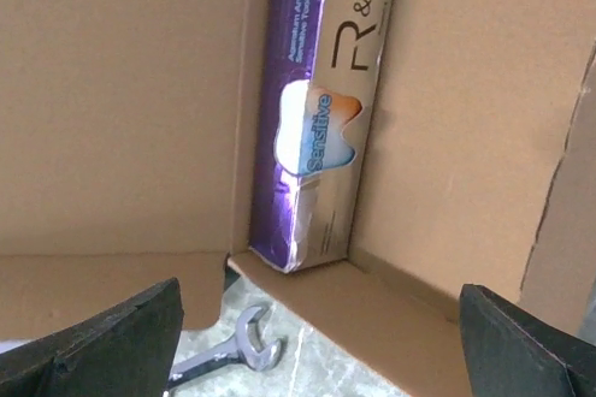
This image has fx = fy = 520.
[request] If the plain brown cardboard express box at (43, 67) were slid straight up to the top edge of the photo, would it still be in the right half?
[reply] no
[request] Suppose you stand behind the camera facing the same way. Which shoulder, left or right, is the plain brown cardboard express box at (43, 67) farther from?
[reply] right
